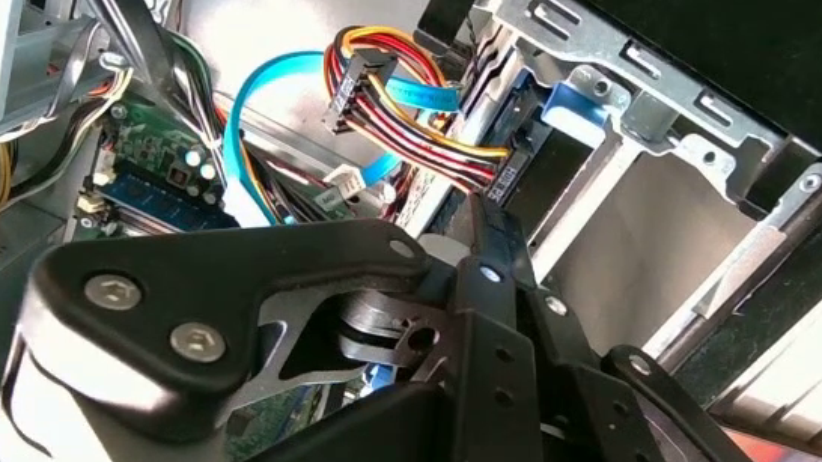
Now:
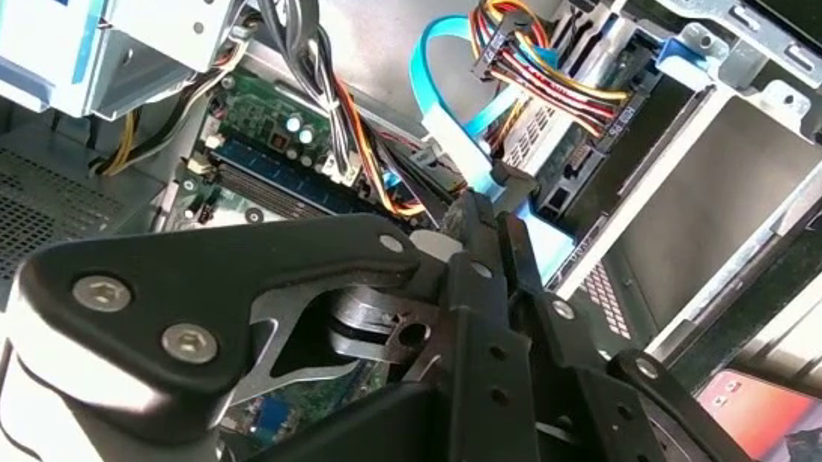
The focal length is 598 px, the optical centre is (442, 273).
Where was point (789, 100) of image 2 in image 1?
[710, 157]
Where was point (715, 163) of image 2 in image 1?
[656, 207]
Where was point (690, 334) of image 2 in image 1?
hidden
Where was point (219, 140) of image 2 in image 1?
[108, 177]
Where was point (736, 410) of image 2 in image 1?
hidden
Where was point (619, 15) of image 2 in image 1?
[514, 49]
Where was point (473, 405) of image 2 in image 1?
on the gripper
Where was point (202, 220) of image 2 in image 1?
hidden
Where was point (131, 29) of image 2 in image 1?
out of view
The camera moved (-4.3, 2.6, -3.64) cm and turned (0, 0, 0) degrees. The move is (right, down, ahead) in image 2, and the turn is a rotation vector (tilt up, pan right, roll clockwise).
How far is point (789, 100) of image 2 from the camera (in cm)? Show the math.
Match in image 1: (710, 157)
Lens distortion: small
Without the rotation = (710, 157) rotated by (0, 0, 0) degrees = (710, 157)
Disparity in x = 710 − 789 = -79 px
Pixels from centre = 710 − 442 = 268 px
Depth = (focal length × move right − pixels from centre × move ahead) / disparity = (598 × (-4.3) − 268 × (-3.64)) / (-79) = (-2571.4 − (-975.52)) / (-79) = -1595.88 / (-79) = 20.2 cm
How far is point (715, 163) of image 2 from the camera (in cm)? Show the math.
Match in image 1: (656, 207)
Lens distortion: small
Without the rotation = (656, 207) rotated by (0, 0, 0) degrees = (656, 207)
Disparity in x = 656 − 715 = -59 px
Pixels from centre = 656 − 442 = 214 px
Depth = (focal length × move right − pixels from centre × move ahead) / disparity = (598 × (-4.3) − 214 × (-3.64)) / (-59) = (-2571.4 − (-778.96)) / (-59) = -1792.44 / (-59) = 30.4 cm
